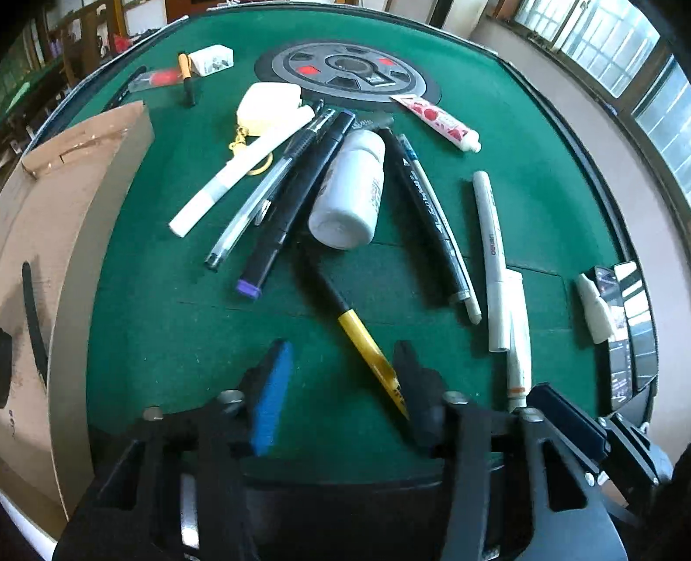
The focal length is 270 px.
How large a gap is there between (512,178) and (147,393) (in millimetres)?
340

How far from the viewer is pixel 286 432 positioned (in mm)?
114

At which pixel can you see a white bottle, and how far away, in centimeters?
(349,194), 13.0 centimeters

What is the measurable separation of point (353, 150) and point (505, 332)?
142mm

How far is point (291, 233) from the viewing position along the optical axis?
0.154 meters

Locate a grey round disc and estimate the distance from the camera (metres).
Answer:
(349, 76), 0.243 metres

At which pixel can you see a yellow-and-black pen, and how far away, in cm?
(366, 347), 13.2 cm

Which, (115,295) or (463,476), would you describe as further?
(115,295)

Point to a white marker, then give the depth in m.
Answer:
(489, 255), 0.165 m

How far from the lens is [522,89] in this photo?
0.397m

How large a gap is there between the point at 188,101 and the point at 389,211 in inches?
9.00

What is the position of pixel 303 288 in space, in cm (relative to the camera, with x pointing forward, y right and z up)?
(14.3, -2.3, -0.4)

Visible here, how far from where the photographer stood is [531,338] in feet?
0.519

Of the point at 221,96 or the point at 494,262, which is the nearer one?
the point at 494,262

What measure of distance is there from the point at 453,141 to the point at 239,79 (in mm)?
234

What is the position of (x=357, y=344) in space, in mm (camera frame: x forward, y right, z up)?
(133, 6, -32)

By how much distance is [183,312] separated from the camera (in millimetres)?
126

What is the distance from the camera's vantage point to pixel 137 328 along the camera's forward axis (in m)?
0.116

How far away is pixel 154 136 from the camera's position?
0.170 metres

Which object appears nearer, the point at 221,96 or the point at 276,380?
the point at 276,380

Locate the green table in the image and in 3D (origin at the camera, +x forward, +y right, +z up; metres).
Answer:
(170, 338), at (0.119, -0.093, -0.031)

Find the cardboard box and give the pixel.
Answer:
(82,216)

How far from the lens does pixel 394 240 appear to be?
165 mm
